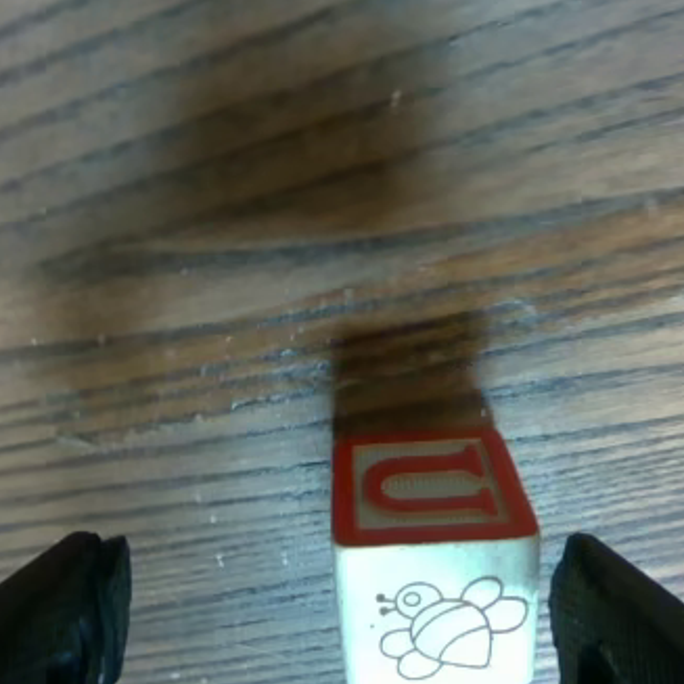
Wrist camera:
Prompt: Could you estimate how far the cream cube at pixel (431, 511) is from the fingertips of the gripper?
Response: 0.021 meters

